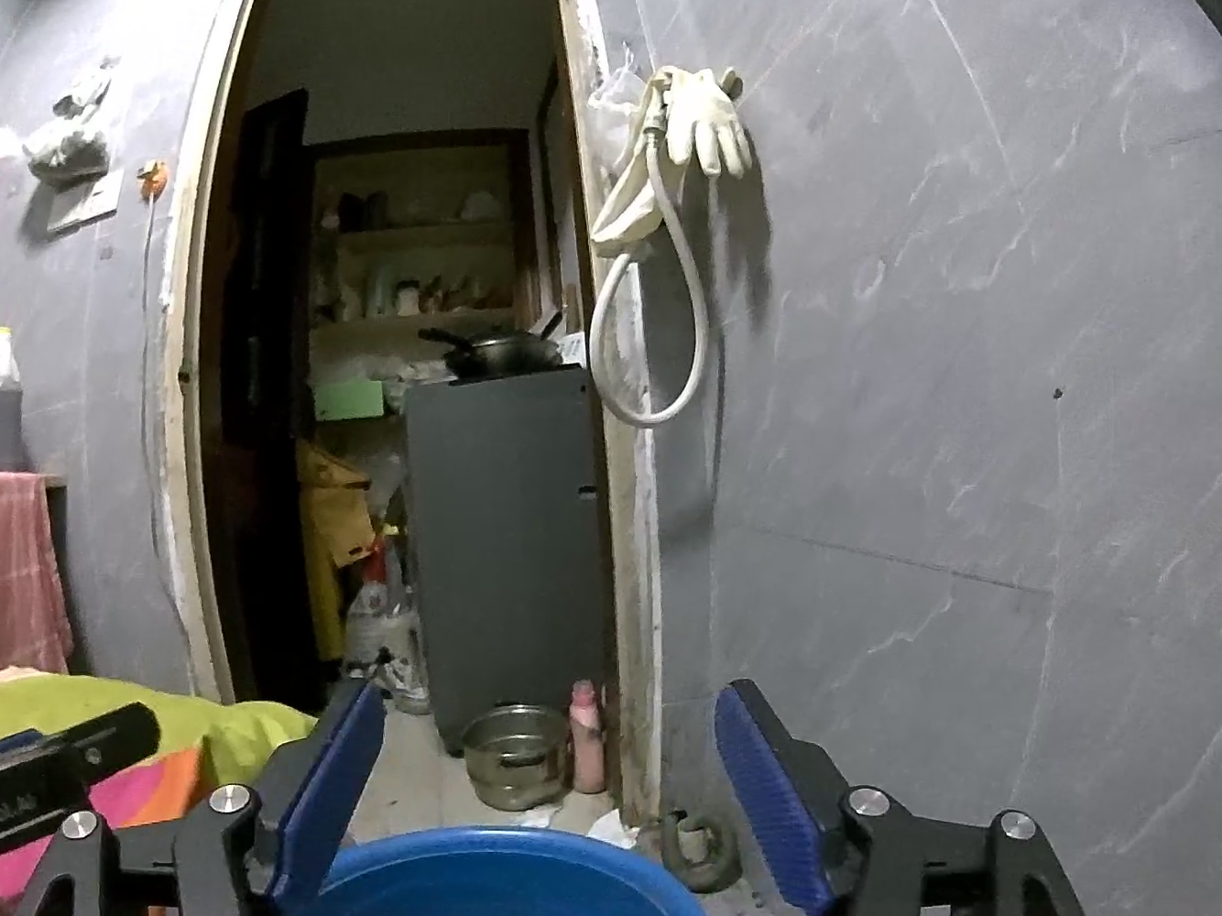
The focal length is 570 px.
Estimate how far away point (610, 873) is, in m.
0.320
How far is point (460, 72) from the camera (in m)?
1.472
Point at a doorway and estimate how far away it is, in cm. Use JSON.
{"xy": [397, 177], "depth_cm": 188.0}
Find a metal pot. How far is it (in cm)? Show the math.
Pixel: (518, 747)
Edge pixels: (464, 757), (570, 757)
Apparent size = 570 - 464 = 106 px
Real size: about 20.7 cm
Distance = focal length * real size / apparent size = 570 * 20.7 / 106 = 111.3 cm
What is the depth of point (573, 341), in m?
1.457
